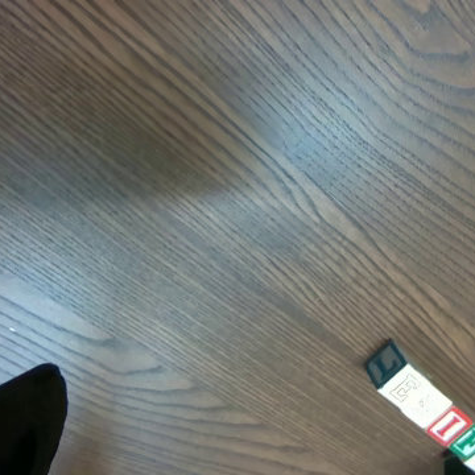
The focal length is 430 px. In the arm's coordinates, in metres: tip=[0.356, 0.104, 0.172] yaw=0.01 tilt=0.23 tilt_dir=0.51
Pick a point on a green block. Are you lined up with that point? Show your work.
Green block: at (469, 443)
Spot straight below the gripper: (224, 195)
Error right in the picture ≈ 0.184 m
Error up in the picture ≈ -0.203 m
Picture right, in the arm's axes = (cos(yaw), sin(yaw)) = (cos(0.01), sin(0.01)) = (1.000, 0.010)
Picture up, in the arm's axes = (-sin(yaw), cos(yaw)) = (-0.010, 1.000)
Move = error right · picture right + error up · picture up = 0.184 · (1.000, 0.010) + (-0.203) · (-0.010, 1.000) = (0.186, -0.201) m
Target = tip + move = (0.356, 0.104) + (0.186, -0.201) = (0.542, -0.097) m
Length of the move = √(0.186² + (-0.201)²) = 0.274 m
Lined up (within 0.02 m)? 0.274 ≥ 0.02, so no
